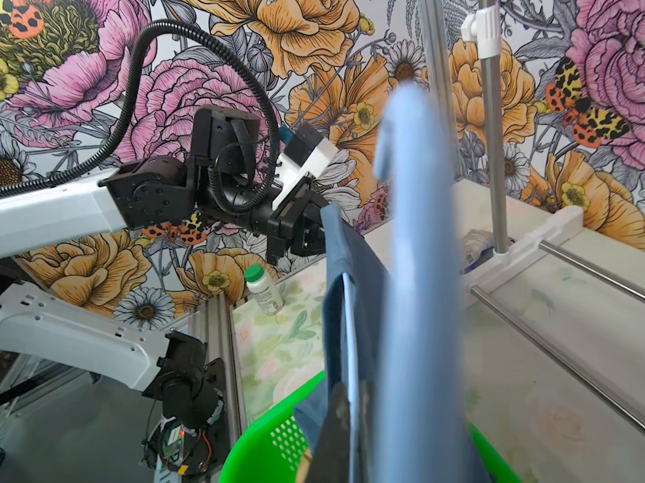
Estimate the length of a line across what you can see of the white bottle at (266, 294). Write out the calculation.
Real size: about 10.9 cm
Edge pixels: (250, 267), (277, 311)
Size in the image = sqrt((277 - 250)^2 + (311 - 267)^2) = 52 px
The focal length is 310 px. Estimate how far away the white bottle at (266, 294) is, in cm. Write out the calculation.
Distance = focal length * real size / size in the image = 310 * 10.9 / 52 = 65.0 cm
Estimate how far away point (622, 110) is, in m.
0.491
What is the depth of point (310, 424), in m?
0.336
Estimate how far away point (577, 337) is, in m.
0.453
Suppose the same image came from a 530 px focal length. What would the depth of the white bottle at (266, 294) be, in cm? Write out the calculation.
Distance = focal length * real size / size in the image = 530 * 10.9 / 52 = 111.1 cm
